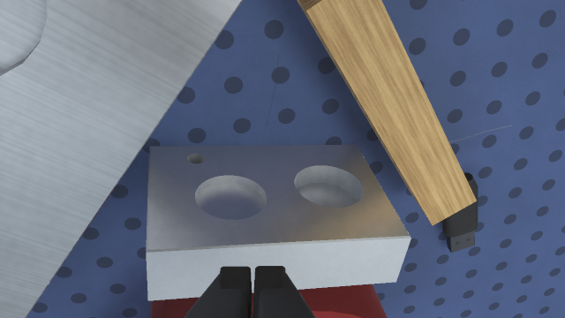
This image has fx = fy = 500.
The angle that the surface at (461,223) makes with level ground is 0°.
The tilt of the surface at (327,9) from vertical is 90°.
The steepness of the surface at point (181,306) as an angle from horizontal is 90°.
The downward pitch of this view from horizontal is 54°.
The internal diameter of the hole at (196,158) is 0.6 centimetres.
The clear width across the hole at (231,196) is 2.3 centimetres.
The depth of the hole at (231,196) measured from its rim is 0.3 centimetres.
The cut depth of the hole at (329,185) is 0.8 centimetres.
